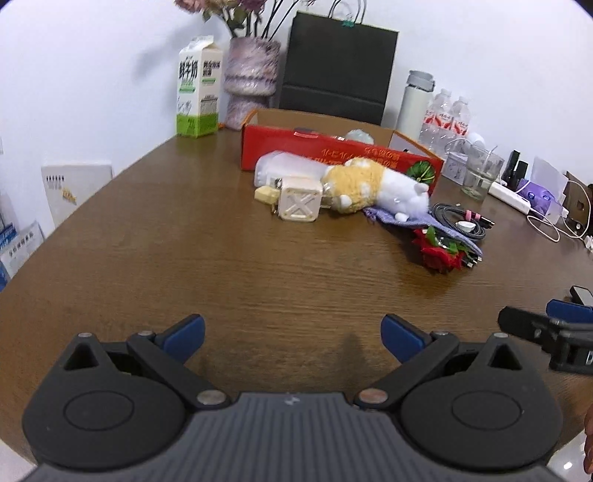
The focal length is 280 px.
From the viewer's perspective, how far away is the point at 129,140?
738mm

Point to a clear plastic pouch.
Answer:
(285, 169)

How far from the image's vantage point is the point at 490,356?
0.067 metres

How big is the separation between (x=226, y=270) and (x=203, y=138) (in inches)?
17.04

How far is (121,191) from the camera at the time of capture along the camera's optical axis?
1.011ft

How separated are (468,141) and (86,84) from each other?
1.237 metres

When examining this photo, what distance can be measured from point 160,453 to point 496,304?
0.303 metres

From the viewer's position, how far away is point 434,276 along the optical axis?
0.251m

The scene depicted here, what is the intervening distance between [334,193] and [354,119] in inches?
16.25

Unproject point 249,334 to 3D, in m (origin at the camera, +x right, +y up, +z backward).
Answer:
(-0.029, -0.056, -0.172)

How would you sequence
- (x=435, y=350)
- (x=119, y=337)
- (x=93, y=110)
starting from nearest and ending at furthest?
(x=435, y=350), (x=119, y=337), (x=93, y=110)

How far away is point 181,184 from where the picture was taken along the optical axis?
341mm

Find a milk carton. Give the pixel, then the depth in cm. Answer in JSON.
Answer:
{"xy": [196, 96], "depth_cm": 49.1}

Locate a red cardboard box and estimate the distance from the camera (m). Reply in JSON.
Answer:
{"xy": [334, 154], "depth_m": 0.385}

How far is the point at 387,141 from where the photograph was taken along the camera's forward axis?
587 mm

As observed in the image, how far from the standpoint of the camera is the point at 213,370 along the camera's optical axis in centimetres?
14.7

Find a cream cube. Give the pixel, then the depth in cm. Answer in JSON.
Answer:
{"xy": [299, 203], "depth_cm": 28.5}

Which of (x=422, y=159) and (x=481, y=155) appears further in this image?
(x=481, y=155)

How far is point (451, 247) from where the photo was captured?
240 millimetres

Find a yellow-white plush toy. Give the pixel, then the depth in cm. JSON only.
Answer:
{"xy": [374, 185], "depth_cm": 31.7}

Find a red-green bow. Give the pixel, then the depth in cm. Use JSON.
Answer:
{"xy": [441, 252], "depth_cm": 23.7}

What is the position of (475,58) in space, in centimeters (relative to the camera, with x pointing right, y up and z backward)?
(55.3, 57.8, -55.1)
